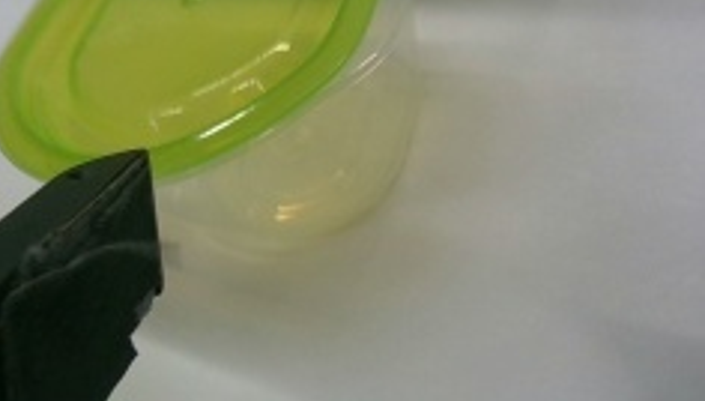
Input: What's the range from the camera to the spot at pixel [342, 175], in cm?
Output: 17.9 centimeters
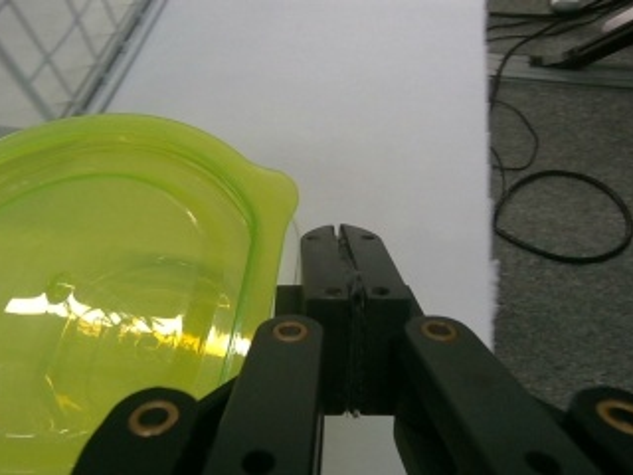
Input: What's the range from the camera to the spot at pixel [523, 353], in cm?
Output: 78.5 centimeters
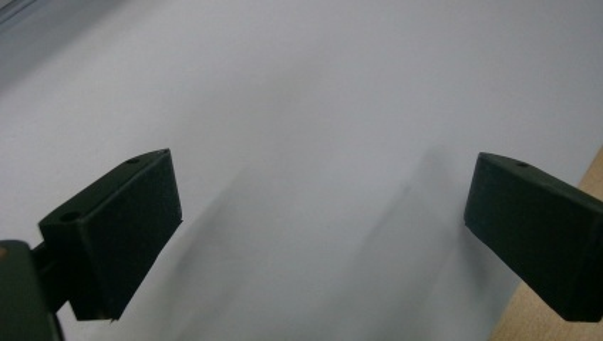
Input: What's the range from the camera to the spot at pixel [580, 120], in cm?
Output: 11.9 centimeters
